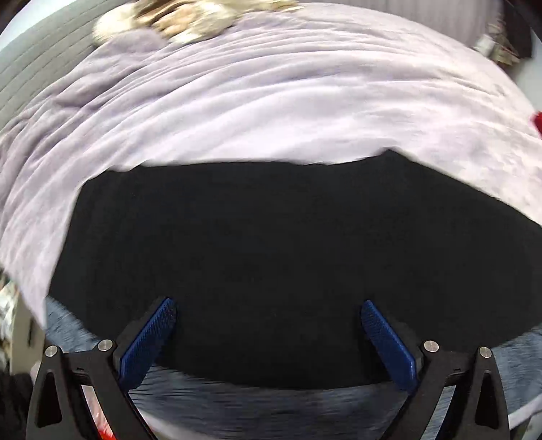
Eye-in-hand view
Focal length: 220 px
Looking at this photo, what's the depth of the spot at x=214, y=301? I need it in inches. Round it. around 5 inches
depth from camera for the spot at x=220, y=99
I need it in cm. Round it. around 23 centimeters
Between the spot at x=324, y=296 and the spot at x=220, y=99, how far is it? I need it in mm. around 231 millimeters
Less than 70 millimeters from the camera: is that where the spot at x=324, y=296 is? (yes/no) no
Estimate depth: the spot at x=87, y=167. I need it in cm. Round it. around 21 centimeters
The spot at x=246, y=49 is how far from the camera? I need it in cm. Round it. around 31 centimeters
